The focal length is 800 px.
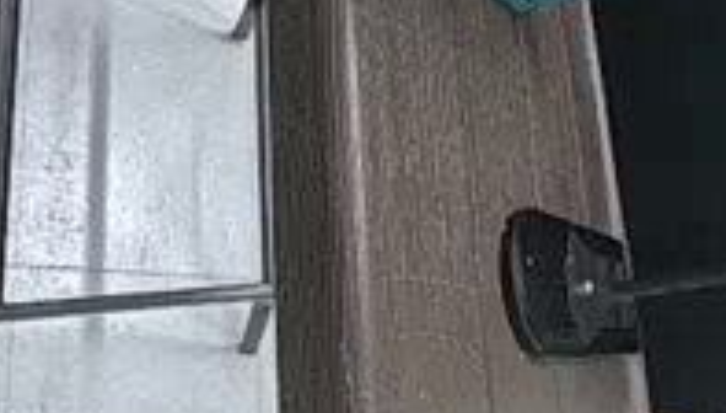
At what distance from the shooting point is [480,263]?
13.81 inches

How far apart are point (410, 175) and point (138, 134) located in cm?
91.0

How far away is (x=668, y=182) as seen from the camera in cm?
51.7

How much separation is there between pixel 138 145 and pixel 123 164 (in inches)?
1.48

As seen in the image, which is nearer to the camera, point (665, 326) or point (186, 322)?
point (665, 326)

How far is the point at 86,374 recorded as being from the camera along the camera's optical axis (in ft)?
3.379

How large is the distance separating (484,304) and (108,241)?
836mm

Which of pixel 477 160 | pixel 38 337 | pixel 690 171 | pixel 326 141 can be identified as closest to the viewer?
pixel 326 141

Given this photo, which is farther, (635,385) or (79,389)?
(79,389)

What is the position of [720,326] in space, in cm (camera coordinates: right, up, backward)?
(23.4, -8.0, -50.6)

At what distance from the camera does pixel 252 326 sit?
4.104ft

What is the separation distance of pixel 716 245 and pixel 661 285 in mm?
73

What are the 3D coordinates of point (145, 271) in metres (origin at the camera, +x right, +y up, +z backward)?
(-0.283, -0.083, -1.135)

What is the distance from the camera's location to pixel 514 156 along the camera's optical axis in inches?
15.79

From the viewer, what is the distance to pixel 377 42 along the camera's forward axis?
1.013ft

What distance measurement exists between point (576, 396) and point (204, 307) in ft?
2.744

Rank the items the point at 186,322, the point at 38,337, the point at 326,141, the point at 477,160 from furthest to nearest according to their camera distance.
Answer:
the point at 186,322 → the point at 38,337 → the point at 477,160 → the point at 326,141

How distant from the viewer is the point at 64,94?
1.078 metres

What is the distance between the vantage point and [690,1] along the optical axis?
0.515m

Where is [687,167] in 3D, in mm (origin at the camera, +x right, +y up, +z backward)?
(216, 25, -509)

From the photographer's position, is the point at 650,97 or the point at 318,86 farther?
the point at 650,97

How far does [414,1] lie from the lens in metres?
0.340

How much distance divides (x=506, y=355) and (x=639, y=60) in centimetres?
27.6
